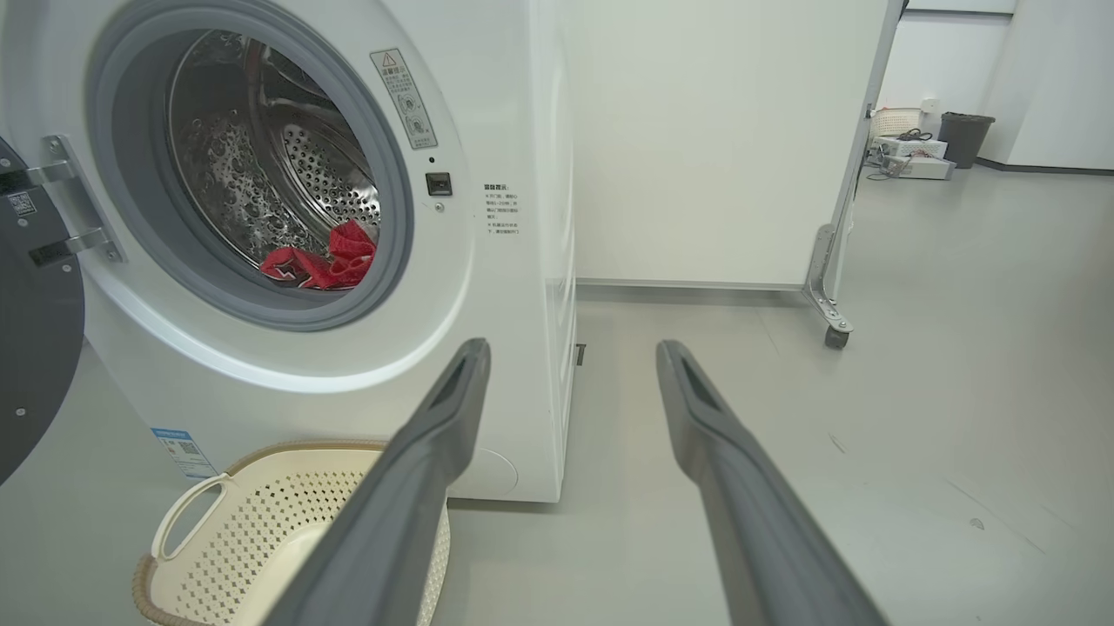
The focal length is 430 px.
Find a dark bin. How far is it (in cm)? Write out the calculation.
Location: (964, 129)
Opposite edges: (938, 138), (981, 143)
Apparent span = sqrt((981 - 938)**2 + (143 - 138)**2) = 43 px
Physical span ~ 22.3 cm
Depth = focal length * physical span / apparent span = 430 * 22.3 / 43 = 223.0 cm
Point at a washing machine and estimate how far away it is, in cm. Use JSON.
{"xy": [226, 127], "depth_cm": 60.0}
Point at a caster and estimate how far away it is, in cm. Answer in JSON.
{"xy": [837, 337], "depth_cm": 86.5}
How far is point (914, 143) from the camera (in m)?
2.294
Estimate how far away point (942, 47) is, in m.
2.310
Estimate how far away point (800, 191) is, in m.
0.882
